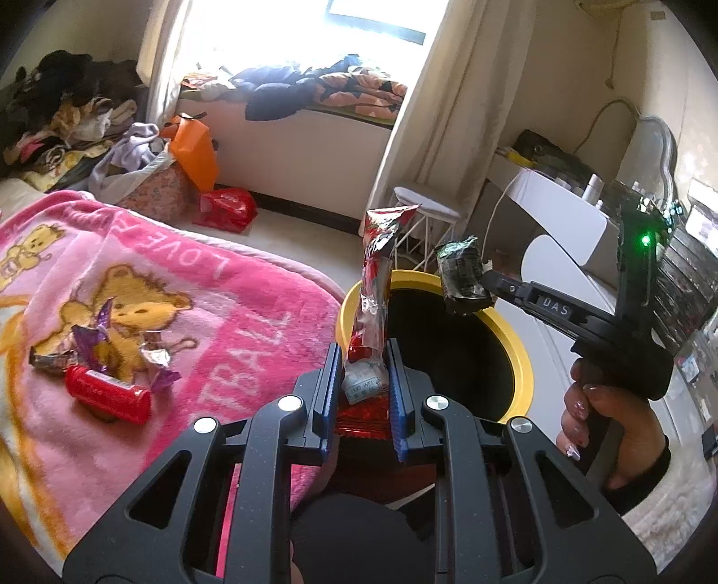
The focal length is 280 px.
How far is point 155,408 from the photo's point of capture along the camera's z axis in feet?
0.569

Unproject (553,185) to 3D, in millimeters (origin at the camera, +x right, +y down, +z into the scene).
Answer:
(590, -303, 644)

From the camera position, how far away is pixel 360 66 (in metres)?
1.113

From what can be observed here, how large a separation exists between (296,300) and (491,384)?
0.986 ft

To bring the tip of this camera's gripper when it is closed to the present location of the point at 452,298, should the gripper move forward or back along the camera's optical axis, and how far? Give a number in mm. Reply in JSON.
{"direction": "forward", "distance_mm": 110}

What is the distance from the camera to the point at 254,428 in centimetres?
6.4

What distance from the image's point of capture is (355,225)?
5.152 feet

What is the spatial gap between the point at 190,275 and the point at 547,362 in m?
0.729

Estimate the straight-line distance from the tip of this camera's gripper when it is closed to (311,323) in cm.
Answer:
20.0

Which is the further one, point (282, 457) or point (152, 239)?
point (152, 239)

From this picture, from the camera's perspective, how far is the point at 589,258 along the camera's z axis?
1.530 feet

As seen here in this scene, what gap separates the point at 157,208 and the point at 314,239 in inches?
34.23

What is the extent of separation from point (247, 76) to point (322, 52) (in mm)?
473

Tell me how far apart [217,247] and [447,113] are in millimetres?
1180

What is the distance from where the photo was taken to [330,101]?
3.813ft

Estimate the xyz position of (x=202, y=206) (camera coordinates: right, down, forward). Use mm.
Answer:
(-838, -425, 1263)

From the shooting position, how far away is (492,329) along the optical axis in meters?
0.384

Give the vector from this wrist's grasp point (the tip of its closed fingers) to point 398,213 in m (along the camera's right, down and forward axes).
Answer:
(0.020, -0.072, 0.006)

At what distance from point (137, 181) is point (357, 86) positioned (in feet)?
3.822

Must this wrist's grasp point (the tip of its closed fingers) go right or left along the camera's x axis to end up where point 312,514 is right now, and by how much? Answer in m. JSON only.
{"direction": "left", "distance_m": 0.036}

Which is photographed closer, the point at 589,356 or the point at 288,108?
the point at 589,356

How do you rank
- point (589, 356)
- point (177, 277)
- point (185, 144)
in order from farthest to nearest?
point (185, 144)
point (177, 277)
point (589, 356)

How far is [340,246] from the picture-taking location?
1460 mm

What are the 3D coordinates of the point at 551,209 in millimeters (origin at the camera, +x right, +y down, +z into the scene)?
(569, -227, 649)

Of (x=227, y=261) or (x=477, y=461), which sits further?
(x=227, y=261)

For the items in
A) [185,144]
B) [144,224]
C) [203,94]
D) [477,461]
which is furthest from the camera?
[203,94]

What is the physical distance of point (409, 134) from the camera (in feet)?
3.497
